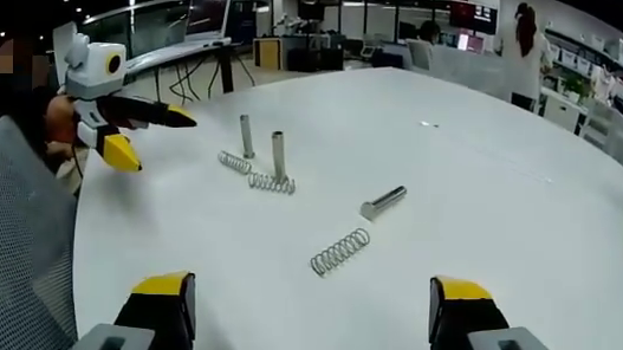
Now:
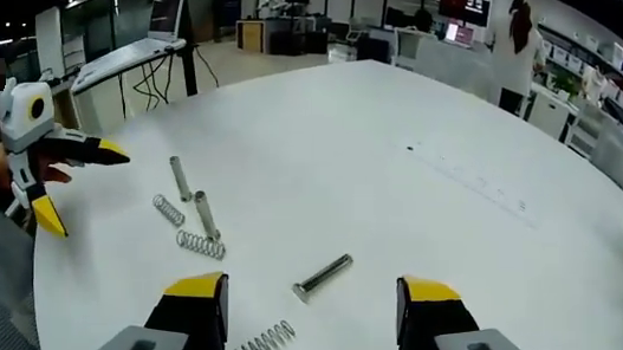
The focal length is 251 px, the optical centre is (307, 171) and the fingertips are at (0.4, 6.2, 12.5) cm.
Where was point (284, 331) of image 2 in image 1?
[357, 241]
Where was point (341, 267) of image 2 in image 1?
[398, 194]
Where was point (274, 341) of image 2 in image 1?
[349, 249]
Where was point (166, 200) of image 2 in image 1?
[230, 155]
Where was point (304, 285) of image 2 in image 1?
[373, 203]
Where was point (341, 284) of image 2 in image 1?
[399, 208]
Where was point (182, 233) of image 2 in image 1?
[253, 175]
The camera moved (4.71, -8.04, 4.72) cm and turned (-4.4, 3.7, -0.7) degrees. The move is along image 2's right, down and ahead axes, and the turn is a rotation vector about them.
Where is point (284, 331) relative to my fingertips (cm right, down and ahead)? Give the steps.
In image 1: (357, 241)
Lens distortion: too large to triangulate
Depth by eye ≈ 16.7 cm
Right of the camera ≈ -1.8 cm
Down from the camera ≈ 12.6 cm
Offset = (right, down, depth) - fingertips = (-1.8, 12.6, 16.7) - (0.4, 6.2, 12.5) = (-2.2, 6.4, 4.2) cm
Between the fingers? no
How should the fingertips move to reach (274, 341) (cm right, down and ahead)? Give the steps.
In image 1: (349, 249)
Lens distortion: too large to triangulate
Depth by eye ≈ 16.0 cm
Right of the camera ≈ -2.5 cm
Down from the camera ≈ 13.1 cm
Offset = (right, down, depth) - fingertips = (-2.5, 13.1, 16.0) - (0.4, 6.2, 12.5) = (-2.9, 6.9, 3.5) cm
Between the fingers? no
